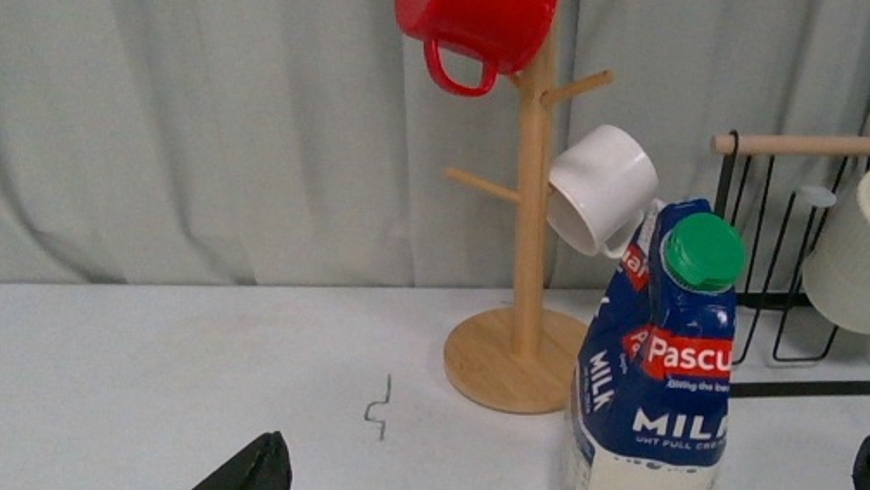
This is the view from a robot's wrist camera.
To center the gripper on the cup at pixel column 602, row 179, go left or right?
Right.
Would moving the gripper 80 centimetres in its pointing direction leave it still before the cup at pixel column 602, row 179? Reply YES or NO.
NO
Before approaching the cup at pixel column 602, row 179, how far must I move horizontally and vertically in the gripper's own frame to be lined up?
Right 6.3 centimetres, down 9.5 centimetres.
